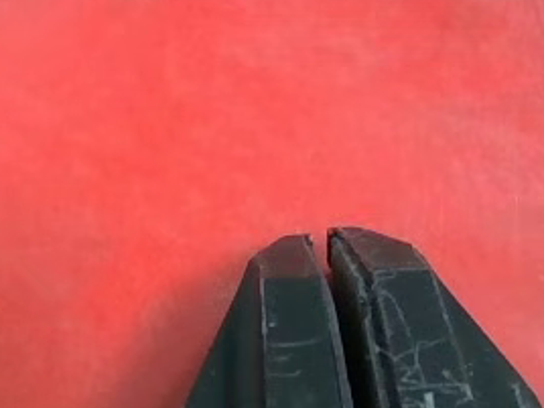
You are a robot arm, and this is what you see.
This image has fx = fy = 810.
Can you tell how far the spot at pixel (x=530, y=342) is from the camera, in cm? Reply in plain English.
Measured from the camera, the spot at pixel (x=530, y=342) is 10.9 centimetres away.

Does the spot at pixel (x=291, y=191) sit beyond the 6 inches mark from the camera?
no

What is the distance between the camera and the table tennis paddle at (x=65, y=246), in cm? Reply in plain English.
Measured from the camera, the table tennis paddle at (x=65, y=246) is 10.8 centimetres away.

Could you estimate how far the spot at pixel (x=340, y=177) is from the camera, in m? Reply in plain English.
In camera coordinates, the spot at pixel (x=340, y=177) has a depth of 0.120 metres.

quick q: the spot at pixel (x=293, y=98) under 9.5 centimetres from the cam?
no

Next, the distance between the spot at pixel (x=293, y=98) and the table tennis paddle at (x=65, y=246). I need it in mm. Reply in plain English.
From the spot at pixel (x=293, y=98) to the table tennis paddle at (x=65, y=246) it is 43 millimetres.

